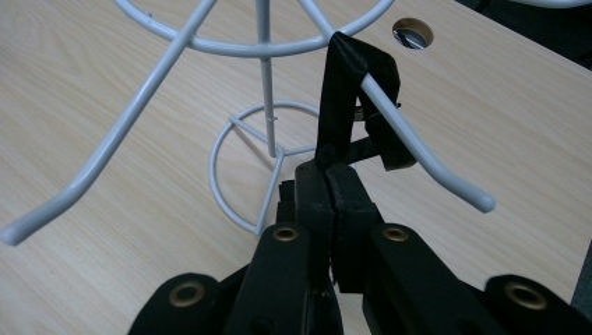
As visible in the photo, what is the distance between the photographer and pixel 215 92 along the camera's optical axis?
31.6 cm

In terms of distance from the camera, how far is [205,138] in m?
0.296

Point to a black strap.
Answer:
[342, 91]

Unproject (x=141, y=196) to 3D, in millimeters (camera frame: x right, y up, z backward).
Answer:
(-138, -26, -272)

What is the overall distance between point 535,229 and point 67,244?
41.5cm

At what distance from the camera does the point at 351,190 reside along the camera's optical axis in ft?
0.290

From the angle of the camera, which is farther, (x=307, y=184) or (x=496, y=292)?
(x=307, y=184)

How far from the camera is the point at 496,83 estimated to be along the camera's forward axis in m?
0.337

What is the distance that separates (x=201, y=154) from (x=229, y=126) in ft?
0.125

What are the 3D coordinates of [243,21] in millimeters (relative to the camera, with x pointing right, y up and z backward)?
(-60, 170, -353)

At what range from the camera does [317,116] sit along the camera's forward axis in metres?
0.308

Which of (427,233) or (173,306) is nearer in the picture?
(173,306)

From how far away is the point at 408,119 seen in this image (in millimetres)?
314

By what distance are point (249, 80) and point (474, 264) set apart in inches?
10.94

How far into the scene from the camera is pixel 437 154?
30.1cm

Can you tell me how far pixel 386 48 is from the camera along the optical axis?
0.348 meters

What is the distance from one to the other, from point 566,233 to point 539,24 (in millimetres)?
1433

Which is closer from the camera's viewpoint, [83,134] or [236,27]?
[83,134]
